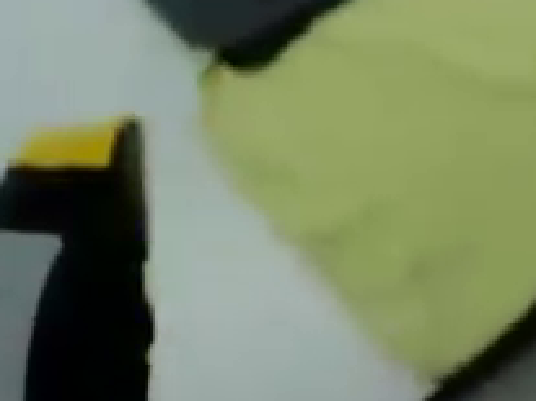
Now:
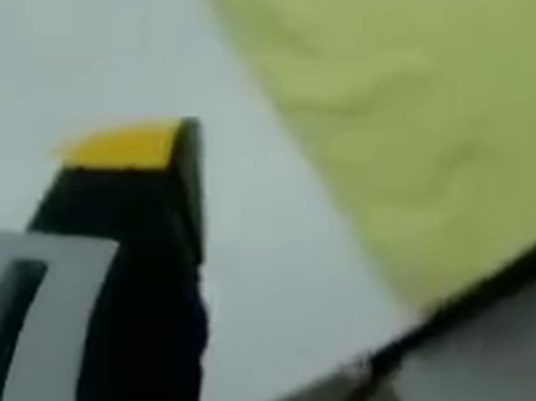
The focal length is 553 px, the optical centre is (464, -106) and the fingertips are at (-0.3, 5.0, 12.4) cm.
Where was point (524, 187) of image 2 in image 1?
[498, 275]
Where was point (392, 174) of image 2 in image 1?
[385, 279]
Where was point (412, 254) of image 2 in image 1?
[413, 340]
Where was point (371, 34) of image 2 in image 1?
[349, 163]
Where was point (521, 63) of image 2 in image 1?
[481, 166]
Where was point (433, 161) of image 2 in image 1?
[417, 266]
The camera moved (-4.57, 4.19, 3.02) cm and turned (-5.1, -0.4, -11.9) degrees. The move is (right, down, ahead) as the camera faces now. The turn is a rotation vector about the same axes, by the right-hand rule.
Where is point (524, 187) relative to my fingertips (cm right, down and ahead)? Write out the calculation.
In image 1: (498, 275)
Lens distortion: too large to triangulate
Estimated depth ≈ 21.8 cm
Right of the camera ≈ 2.7 cm
Down from the camera ≈ 12.9 cm
From the fingertips = (right, down, depth) - fingertips = (2.7, 12.9, 21.8) - (-0.3, 5.0, 12.4) = (3.0, 7.9, 9.4) cm
Would the fingertips close on that exact spot? no
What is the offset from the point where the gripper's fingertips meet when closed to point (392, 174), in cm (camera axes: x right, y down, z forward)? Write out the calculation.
In image 1: (385, 279)
Lens distortion: too large to triangulate
Estimated depth ≈ 21.5 cm
Right of the camera ≈ -3.1 cm
Down from the camera ≈ 12.1 cm
From the fingertips = (right, down, depth) - fingertips = (-3.1, 12.1, 21.5) - (-0.3, 5.0, 12.4) = (-2.8, 7.1, 9.1) cm
Would the fingertips close on that exact spot? no
